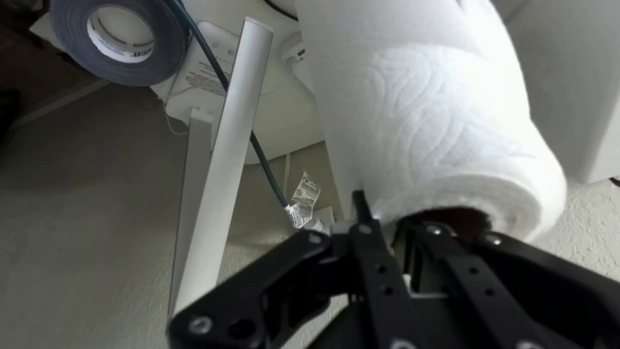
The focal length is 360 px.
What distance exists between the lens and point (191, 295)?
0.330 m

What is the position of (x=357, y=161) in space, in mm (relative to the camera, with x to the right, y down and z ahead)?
(20, -6, 154)

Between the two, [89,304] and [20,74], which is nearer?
[89,304]

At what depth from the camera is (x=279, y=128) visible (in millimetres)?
648

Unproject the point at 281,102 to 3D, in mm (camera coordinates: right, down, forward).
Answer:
(-53, -125, 599)

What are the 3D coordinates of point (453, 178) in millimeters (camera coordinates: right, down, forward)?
(50, 1, 126)

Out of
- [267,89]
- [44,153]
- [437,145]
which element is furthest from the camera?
[44,153]

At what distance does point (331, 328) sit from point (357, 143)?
0.284 ft

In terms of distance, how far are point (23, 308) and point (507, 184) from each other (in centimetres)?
100.3

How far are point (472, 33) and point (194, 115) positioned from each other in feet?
1.653

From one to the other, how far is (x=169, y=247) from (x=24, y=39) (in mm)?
595

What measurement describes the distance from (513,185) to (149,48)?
505mm

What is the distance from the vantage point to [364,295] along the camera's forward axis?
88 millimetres

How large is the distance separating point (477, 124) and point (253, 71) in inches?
11.54

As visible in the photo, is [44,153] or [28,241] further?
[44,153]

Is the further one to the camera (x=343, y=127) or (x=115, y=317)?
(x=115, y=317)

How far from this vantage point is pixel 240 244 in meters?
0.643

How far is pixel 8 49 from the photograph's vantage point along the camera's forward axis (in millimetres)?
1212

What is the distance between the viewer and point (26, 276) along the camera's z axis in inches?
32.89

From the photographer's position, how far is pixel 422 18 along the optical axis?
0.517 ft

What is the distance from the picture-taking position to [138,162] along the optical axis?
2.930 feet

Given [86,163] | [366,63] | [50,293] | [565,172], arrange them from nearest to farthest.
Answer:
1. [366,63]
2. [565,172]
3. [50,293]
4. [86,163]

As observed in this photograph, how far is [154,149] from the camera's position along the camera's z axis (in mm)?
894
